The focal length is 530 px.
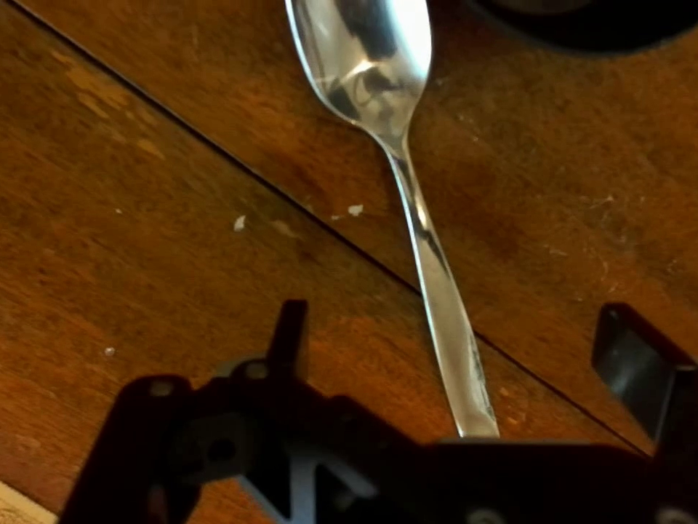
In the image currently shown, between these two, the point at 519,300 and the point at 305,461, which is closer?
the point at 305,461

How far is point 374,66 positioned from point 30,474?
8.31 inches

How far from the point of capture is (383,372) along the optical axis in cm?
21.4

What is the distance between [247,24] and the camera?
16.3cm

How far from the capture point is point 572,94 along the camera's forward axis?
177 mm

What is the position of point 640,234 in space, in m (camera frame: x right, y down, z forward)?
(0.108, -0.010, 0.199)

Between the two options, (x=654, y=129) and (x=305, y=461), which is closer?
(x=305, y=461)

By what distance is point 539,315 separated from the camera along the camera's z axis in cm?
21.0

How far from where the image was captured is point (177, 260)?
190 mm

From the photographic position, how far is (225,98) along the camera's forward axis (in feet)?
0.559

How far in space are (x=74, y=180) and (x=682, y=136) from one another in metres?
0.207

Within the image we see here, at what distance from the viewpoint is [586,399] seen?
0.746 ft

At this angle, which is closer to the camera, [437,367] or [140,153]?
[140,153]

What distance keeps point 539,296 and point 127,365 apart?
0.161 metres

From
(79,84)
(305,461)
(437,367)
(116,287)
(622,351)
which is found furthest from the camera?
(437,367)

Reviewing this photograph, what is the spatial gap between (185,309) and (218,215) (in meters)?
0.039

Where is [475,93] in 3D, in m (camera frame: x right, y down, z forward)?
(0.041, -0.055, 0.175)

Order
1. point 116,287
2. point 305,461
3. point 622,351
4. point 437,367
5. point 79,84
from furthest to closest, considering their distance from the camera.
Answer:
point 437,367
point 116,287
point 79,84
point 622,351
point 305,461

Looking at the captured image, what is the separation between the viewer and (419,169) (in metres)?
0.184

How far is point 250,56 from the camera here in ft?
0.545

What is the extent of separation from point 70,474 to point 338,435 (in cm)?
18.5

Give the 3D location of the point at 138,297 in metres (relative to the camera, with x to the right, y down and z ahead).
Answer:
(-0.077, 0.013, 0.194)

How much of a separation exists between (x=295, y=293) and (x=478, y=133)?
0.086m
